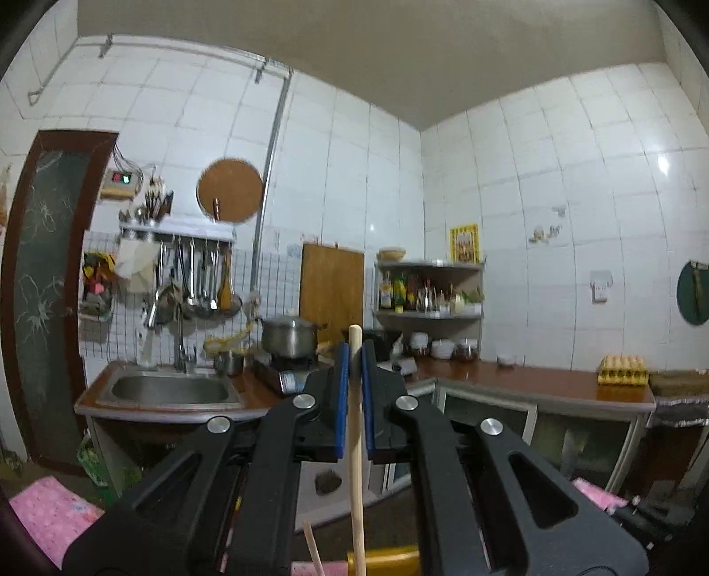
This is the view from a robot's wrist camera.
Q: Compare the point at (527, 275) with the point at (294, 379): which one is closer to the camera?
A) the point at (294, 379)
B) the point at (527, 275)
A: A
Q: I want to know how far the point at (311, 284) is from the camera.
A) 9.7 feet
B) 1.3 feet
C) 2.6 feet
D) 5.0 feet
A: D
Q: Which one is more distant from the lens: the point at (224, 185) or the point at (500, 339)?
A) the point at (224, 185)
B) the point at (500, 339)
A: B
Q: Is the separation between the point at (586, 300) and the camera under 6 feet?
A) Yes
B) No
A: A
